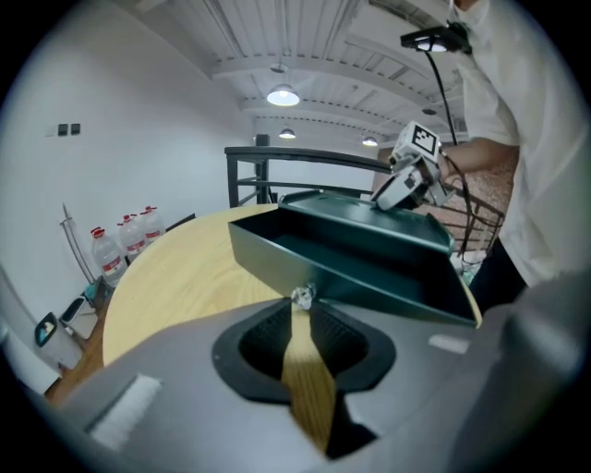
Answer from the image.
1. Of the spot at pixel [229, 131] and the spot at pixel [182, 208], which has the smaller depth?
The spot at pixel [182, 208].
2. Does the spot at pixel [211, 165] sit beyond the 1 meter mark from the camera? Reply YES or NO.
YES.
3. Need depth of the spot at pixel [346, 169] from the camera. Answer in m.
Approximately 5.21 meters.
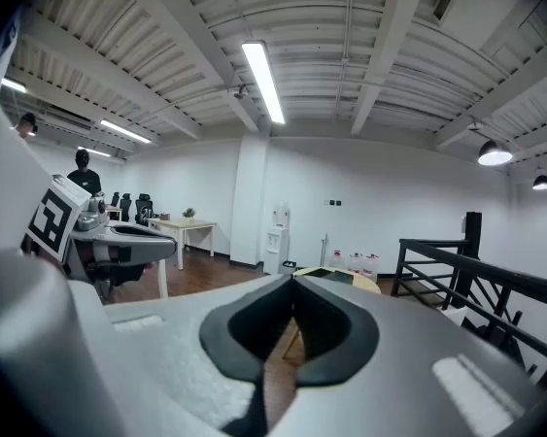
4. Does the spot at pixel [296, 151] sit beyond the 1.5 meters mark from the camera? Reply YES or NO.
YES.
5. Need depth of the spot at pixel [283, 246] from the camera. Answer in m.
Approximately 2.36 meters.
